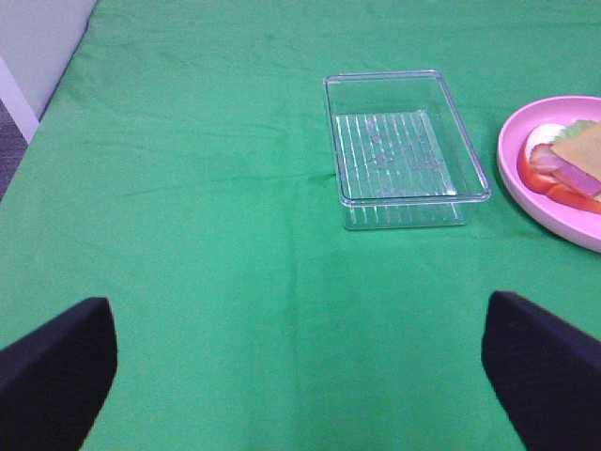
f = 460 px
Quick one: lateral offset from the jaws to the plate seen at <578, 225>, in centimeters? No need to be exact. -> Should be 27 cm right.
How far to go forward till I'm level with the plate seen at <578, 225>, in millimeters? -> About 298 mm along the axis.
